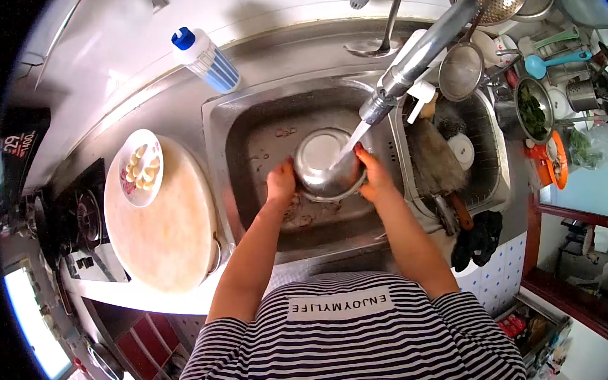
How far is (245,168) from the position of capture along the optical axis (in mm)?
612

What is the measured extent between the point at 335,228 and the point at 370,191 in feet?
0.65

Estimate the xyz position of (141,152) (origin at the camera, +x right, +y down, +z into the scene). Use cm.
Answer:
(-40.5, -9.2, 42.2)

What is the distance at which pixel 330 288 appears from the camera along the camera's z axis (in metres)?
0.28

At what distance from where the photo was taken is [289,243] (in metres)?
0.58

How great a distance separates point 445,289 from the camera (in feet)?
0.83

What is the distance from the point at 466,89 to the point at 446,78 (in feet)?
0.14

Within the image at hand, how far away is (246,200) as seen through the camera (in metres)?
0.63

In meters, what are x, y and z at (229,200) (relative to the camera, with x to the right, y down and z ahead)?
(-0.165, 0.022, 0.460)

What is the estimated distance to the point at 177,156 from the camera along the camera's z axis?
42.2 cm

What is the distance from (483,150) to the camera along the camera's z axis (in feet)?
1.43

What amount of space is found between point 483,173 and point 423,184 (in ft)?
0.66

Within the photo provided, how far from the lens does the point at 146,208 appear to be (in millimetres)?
442

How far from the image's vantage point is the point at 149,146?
0.42m

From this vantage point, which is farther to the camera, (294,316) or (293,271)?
(293,271)

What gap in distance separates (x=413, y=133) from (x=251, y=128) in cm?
43.2

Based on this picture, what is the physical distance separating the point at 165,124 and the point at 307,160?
0.52m

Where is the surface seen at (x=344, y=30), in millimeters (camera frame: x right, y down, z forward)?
(80, -360, 389)

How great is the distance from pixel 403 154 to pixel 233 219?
1.279ft

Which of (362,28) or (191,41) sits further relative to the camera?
(362,28)
